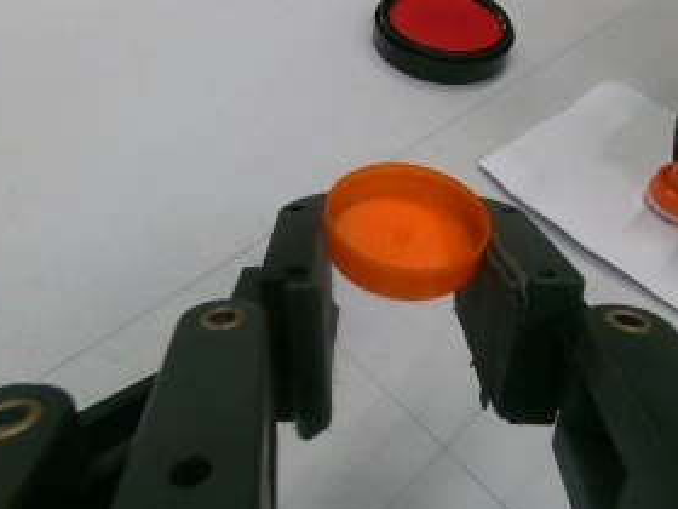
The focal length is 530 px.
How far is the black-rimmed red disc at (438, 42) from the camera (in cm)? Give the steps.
Actual size ≈ 6.6 cm
Opposite edges: (374, 42), (512, 42)
Apparent size = 512 - 374 = 138 px
Distance from the camera = focal length * actual size / apparent size = 530 * 6.6 / 138 = 25.3 cm
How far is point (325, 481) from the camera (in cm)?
14.2
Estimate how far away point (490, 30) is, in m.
0.255
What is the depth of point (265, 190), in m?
0.199
